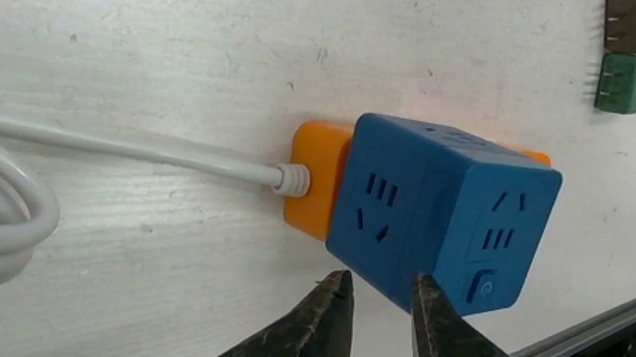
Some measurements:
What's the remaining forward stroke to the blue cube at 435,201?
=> 39 mm
